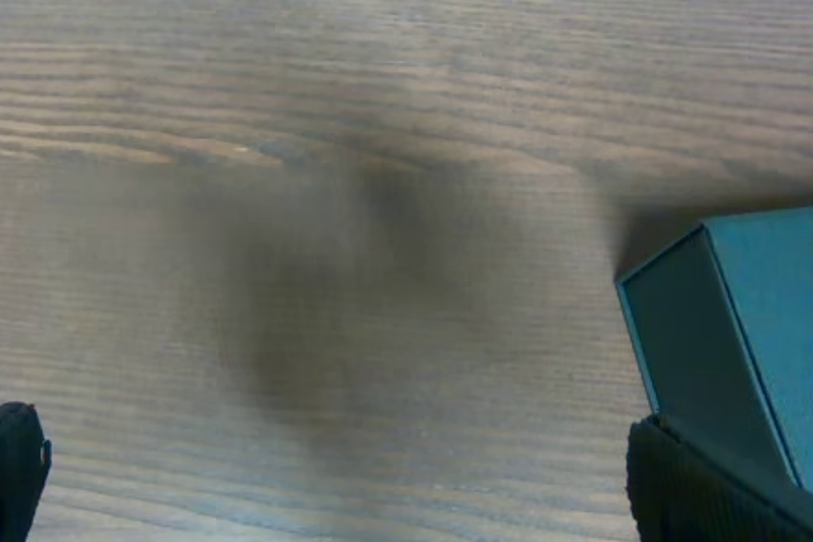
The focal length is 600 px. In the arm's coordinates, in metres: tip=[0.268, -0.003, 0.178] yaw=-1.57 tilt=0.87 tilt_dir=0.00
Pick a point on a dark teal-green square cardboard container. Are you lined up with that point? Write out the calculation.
Dark teal-green square cardboard container: at (775, 306)
Going straight down, the gripper lands at: (338, 477)
Offset right in the image ≈ 0.157 m
Offset up in the image ≈ 0.054 m
Image right, in the arm's axes = (cos(yaw), sin(yaw)) = (cos(-1.57), sin(-1.57)) = (0.001, -1.000)
Image up, in the arm's axes = (-sin(yaw), cos(yaw)) = (1.000, 0.001)
Move = offset right · image right + offset up · image up = 0.157 · (0.001, -1.000) + 0.054 · (1.000, 0.001) = (0.054, -0.157) m
Target = tip + move = (0.268, -0.003) + (0.054, -0.157) = (0.322, -0.160) m
Distance to move = √(0.054² + (-0.157)²) = 0.166 m
Lined up (within 0.02 m)? 0.166 ≥ 0.02, so no
